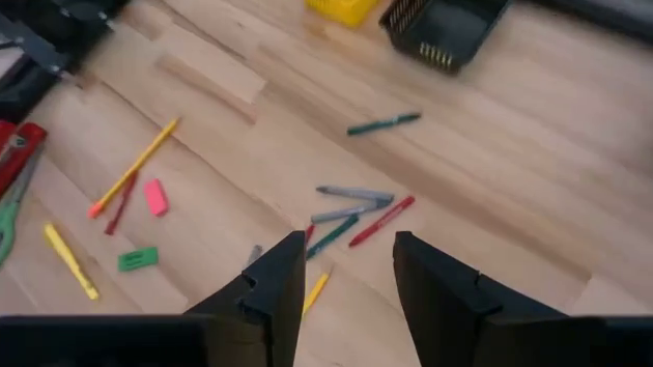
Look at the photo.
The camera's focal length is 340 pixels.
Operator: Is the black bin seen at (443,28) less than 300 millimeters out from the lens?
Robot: no
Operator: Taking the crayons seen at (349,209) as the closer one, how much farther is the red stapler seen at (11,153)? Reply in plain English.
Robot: From the viewpoint, the red stapler seen at (11,153) is farther than the crayons seen at (349,209) by approximately 95 millimeters.
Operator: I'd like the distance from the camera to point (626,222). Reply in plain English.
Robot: Measured from the camera, point (626,222) is 326 millimeters away.
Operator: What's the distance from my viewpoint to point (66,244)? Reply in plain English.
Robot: The camera sees point (66,244) at a depth of 432 millimeters.
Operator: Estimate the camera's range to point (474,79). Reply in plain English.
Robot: From where the picture was taken, point (474,79) is about 397 millimeters away.
